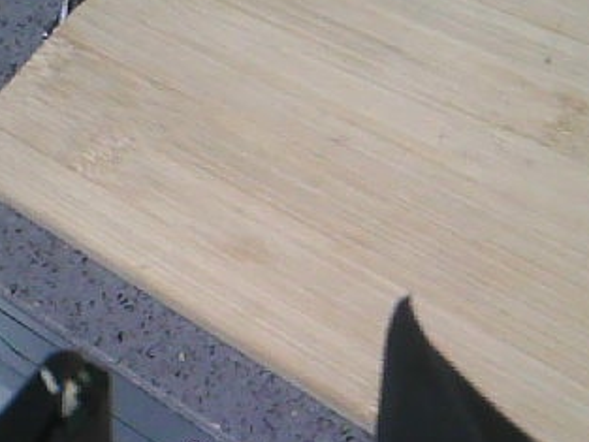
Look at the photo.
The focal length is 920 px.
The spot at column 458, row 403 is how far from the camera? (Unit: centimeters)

9.7 cm

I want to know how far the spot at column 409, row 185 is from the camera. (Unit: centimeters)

31.3 cm

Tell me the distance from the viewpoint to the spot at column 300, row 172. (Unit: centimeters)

31.9 cm

